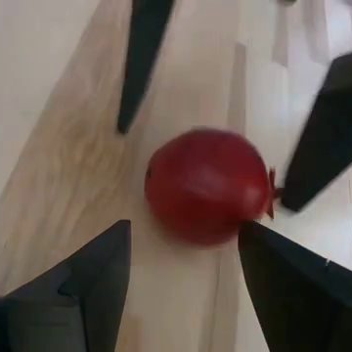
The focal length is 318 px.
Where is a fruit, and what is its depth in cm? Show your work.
Pixel: (207, 186)
Edges: (156, 220), (257, 150)
Size in pixels = √((257 − 156)² + (220 − 150)²) = 123 px
Physical size ≈ 4.6 cm
Distance from the camera = focal length × physical size / size in pixels = 318 × 4.6 / 123 = 11.9 cm
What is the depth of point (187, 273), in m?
0.136
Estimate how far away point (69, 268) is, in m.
0.069
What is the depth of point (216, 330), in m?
0.131
